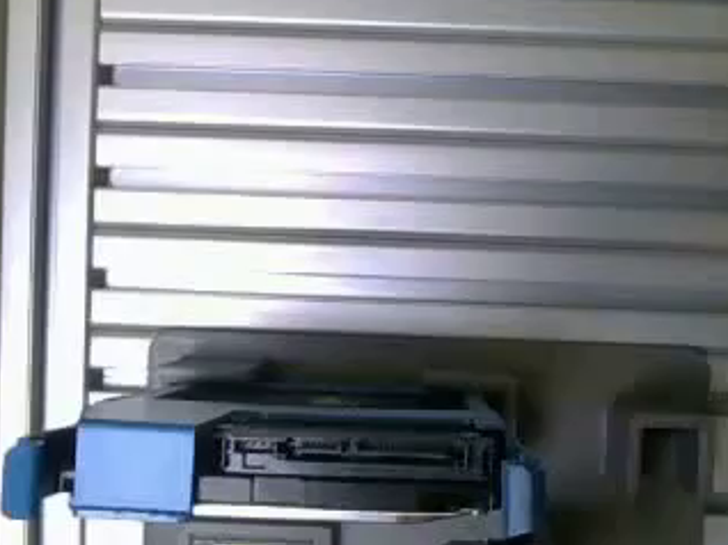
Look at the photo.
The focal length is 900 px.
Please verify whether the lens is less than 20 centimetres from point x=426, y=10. no
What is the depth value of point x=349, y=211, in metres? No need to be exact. 0.35 metres
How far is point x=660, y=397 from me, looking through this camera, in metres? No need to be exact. 0.34 metres
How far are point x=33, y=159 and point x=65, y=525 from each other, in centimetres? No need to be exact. 15 centimetres
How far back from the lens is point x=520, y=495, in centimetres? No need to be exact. 18 centimetres
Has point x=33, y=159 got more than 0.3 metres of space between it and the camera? yes
